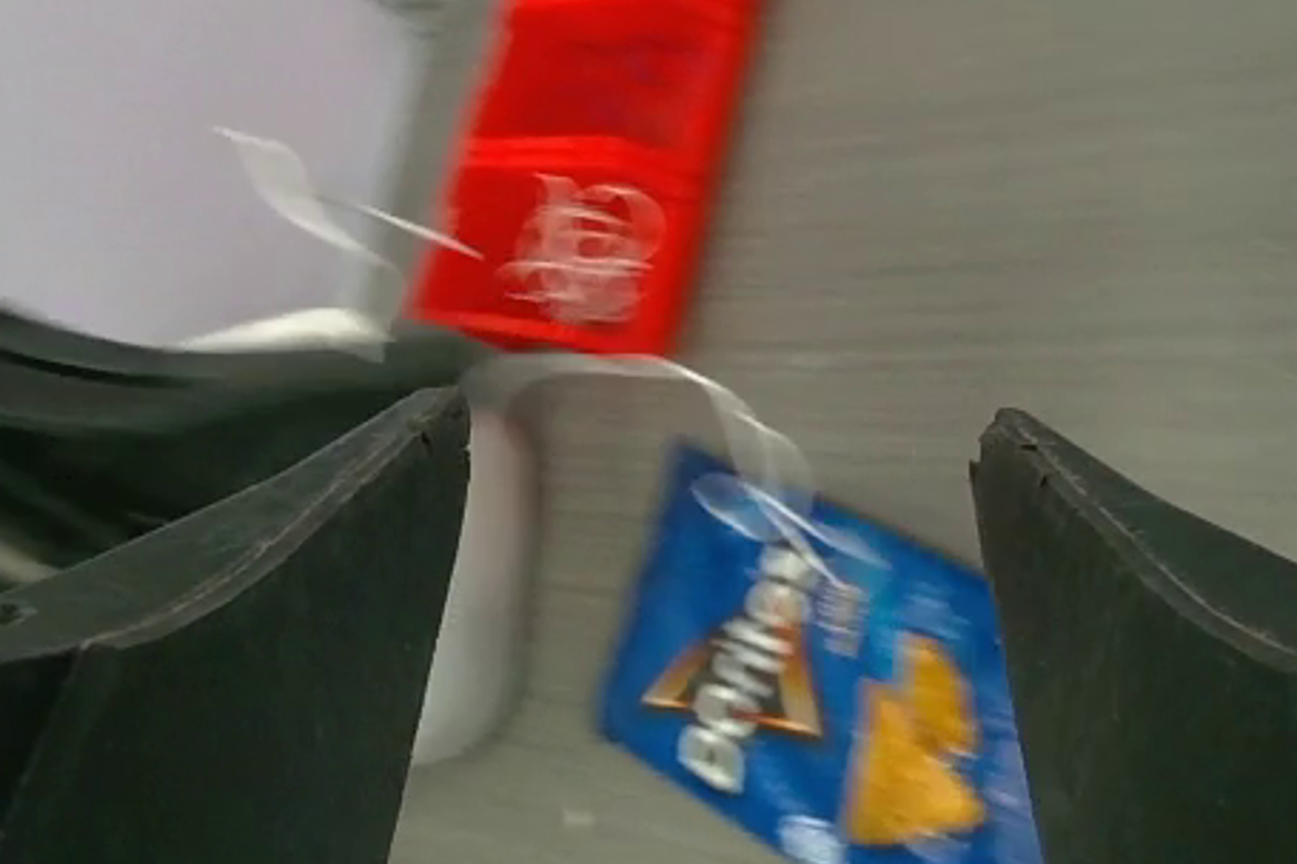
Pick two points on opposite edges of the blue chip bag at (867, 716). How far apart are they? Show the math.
True span ~ 16.3 cm
Endpoints: (779, 851), (966, 568)
Span in the image = sqrt((966 - 779)**2 + (851 - 568)**2) = 339 px
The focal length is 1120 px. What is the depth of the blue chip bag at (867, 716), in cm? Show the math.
Distance from the camera = focal length * true span / span in the image = 1120 * 16.3 / 339 = 53.9 cm
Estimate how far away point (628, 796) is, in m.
0.627
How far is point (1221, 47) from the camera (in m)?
0.578
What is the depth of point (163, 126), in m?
0.846
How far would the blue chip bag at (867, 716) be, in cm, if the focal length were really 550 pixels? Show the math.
Distance from the camera = focal length * true span / span in the image = 550 * 16.3 / 339 = 26.4 cm
